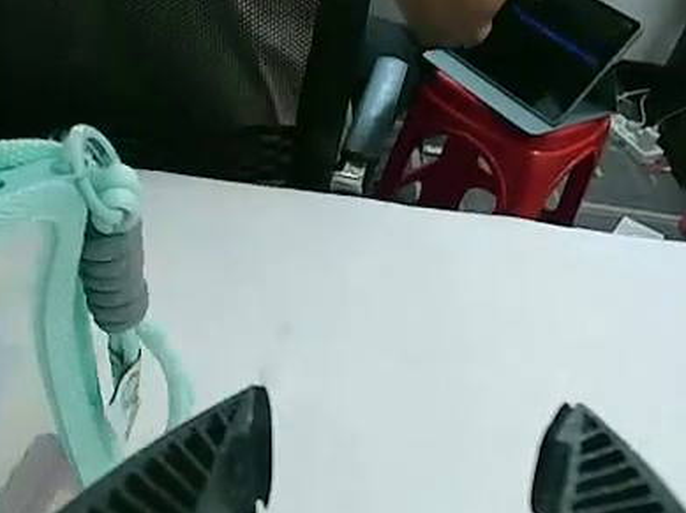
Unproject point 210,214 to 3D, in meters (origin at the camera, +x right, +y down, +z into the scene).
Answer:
(-0.075, -0.024, 0.450)

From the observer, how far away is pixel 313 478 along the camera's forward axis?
0.345 meters

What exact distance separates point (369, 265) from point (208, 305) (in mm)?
95

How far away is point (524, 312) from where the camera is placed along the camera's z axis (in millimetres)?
442

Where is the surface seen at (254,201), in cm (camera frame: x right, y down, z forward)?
(-5.1, -3.2, 46.4)

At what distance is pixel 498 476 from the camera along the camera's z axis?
14.34 inches

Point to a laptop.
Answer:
(542, 37)

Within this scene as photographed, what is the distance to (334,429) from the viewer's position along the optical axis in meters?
0.366

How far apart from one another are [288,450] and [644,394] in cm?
18.8

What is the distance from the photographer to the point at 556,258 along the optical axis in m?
0.478

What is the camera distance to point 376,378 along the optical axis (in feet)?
1.285

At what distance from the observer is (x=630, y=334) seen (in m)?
0.445

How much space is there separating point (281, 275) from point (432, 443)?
121 millimetres

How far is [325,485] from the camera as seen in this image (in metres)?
0.344

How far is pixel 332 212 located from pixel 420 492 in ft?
0.592
